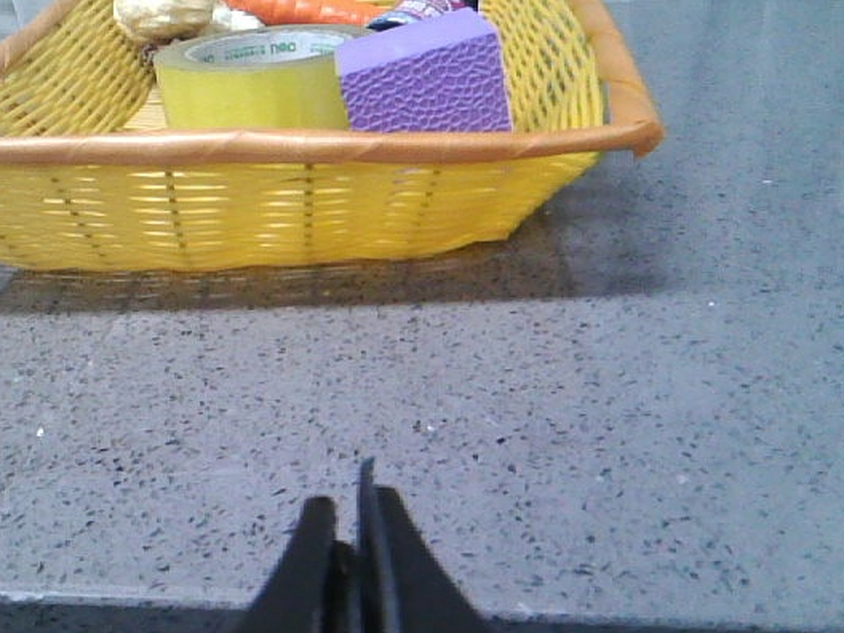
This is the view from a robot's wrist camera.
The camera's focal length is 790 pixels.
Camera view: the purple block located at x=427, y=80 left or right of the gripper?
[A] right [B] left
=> A
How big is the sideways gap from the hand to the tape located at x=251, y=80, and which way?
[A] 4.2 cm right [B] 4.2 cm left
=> B
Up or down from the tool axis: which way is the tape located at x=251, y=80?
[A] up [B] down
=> A
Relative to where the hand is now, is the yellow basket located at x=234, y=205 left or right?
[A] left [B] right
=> A
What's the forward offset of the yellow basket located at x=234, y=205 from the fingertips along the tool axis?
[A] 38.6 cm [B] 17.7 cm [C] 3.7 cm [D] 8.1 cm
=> B
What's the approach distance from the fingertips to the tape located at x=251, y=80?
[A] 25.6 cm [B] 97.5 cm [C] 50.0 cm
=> A
